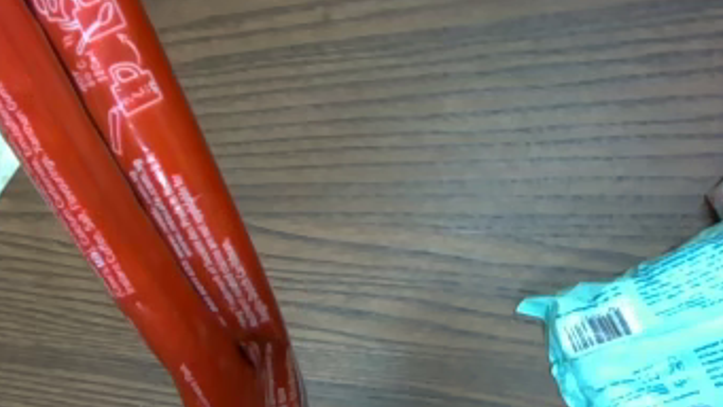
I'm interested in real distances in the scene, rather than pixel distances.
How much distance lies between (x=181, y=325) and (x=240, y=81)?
0.265 metres

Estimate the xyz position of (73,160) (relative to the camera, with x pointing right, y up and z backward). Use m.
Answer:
(-0.034, 0.005, -0.078)

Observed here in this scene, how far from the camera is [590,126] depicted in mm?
317

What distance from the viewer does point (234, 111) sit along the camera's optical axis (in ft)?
1.102

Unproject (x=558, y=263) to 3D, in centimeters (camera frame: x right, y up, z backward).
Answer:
(8.5, -2.7, -30.8)

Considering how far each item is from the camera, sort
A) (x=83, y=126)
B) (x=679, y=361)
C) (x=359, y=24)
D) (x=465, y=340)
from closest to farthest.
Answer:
(x=83, y=126), (x=679, y=361), (x=465, y=340), (x=359, y=24)

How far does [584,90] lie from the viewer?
320 millimetres

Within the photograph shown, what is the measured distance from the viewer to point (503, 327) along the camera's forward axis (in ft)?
1.002

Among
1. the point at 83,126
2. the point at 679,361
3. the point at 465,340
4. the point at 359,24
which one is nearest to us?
the point at 83,126

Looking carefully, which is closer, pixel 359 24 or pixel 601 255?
pixel 601 255

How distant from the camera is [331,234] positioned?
0.320 metres

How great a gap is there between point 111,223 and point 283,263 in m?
0.241

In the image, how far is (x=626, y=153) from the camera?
31.3 centimetres

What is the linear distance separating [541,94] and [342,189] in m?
0.099

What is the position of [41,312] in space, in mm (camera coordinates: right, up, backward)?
(-160, -54, -329)

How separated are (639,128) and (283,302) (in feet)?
0.578

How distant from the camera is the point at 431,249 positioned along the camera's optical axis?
315mm

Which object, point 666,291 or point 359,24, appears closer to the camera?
point 666,291

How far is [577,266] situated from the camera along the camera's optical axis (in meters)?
0.307

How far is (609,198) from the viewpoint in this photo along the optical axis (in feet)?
1.019

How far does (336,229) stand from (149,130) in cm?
24.4

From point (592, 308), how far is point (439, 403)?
77mm

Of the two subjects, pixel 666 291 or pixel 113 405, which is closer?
pixel 666 291
